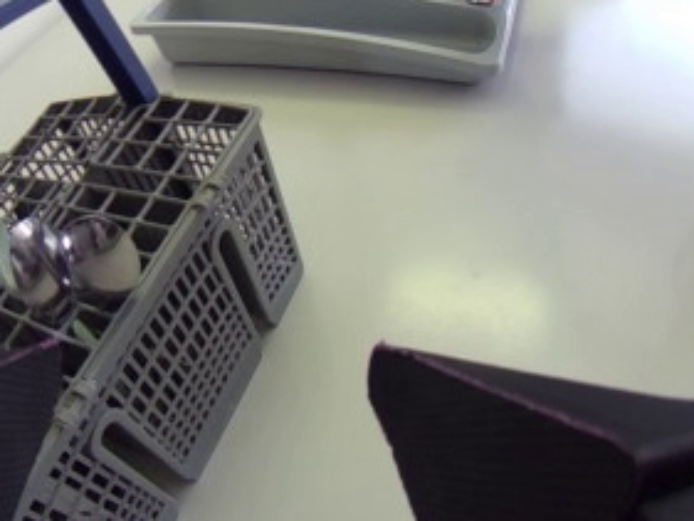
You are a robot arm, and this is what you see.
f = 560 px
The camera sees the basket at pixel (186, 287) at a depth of 21.5 centimetres.
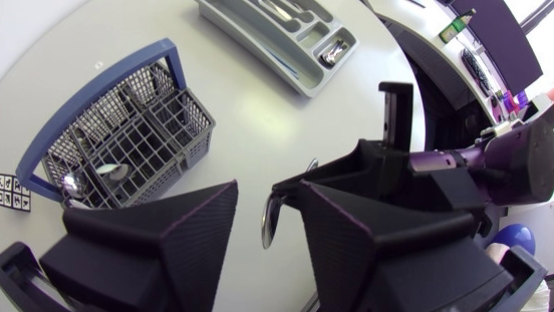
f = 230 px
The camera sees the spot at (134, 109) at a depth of 23.3 centimetres.
